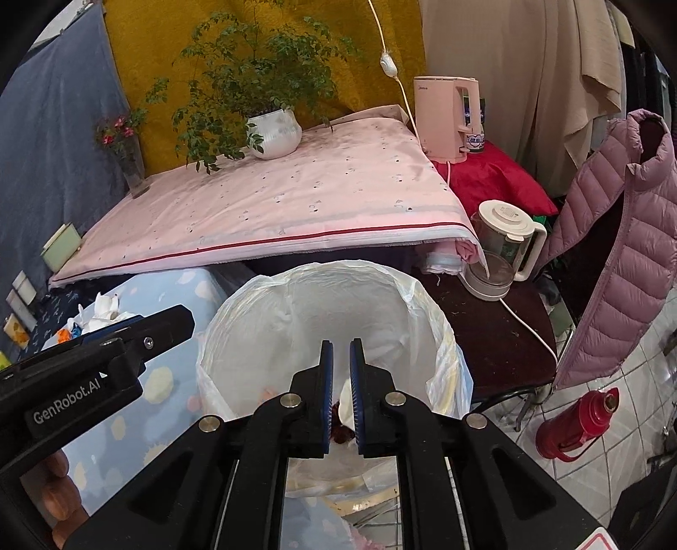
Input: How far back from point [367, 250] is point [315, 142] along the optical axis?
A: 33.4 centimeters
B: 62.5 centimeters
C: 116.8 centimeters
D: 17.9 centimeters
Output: A
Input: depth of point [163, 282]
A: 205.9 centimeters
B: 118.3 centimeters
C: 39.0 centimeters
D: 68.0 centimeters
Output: C
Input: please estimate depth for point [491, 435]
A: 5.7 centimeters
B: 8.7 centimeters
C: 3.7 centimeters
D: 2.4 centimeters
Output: A
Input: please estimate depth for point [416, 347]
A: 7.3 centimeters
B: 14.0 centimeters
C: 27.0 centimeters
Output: C
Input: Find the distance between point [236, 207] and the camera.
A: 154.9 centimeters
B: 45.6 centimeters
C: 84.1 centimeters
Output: B
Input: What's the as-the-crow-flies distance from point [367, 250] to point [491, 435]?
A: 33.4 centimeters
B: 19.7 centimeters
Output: A
